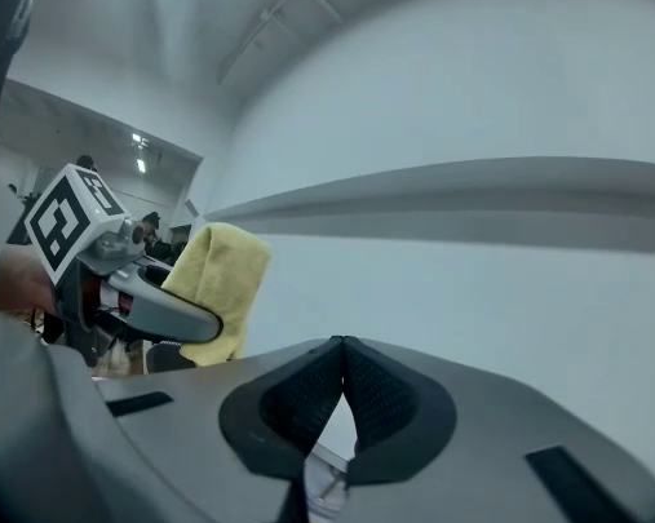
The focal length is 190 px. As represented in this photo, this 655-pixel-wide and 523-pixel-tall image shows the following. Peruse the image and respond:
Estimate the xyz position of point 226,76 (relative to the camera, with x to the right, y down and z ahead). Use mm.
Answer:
(-1252, -2131, 1591)

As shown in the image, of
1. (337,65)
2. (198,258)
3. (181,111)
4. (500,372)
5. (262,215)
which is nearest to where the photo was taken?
(198,258)

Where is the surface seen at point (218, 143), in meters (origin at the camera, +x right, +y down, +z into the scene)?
(-1.305, -1.342, 1.905)

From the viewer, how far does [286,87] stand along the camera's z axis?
1147mm

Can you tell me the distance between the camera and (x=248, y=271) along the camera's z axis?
6.11 inches

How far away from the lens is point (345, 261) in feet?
2.366

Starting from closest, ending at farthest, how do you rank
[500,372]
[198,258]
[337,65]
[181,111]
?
[198,258] < [500,372] < [337,65] < [181,111]

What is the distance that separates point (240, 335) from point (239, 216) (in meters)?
1.501

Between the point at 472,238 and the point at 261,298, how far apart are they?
1018 millimetres

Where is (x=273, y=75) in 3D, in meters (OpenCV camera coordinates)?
(-0.621, -1.945, 1.511)

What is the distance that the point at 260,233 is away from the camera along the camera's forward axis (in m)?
1.194

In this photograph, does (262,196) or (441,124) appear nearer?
(441,124)

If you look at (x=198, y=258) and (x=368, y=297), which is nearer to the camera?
(x=198, y=258)

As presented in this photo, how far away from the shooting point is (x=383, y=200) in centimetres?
64.7

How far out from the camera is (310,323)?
795 mm

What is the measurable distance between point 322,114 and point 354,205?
47.0 centimetres

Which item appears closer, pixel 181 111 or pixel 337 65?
pixel 337 65

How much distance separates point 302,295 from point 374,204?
1.574ft

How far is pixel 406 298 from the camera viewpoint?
0.552m

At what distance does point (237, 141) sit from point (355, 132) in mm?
1605

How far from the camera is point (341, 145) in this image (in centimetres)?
61.5

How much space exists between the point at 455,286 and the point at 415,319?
0.148m

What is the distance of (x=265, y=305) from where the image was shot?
103.7 centimetres
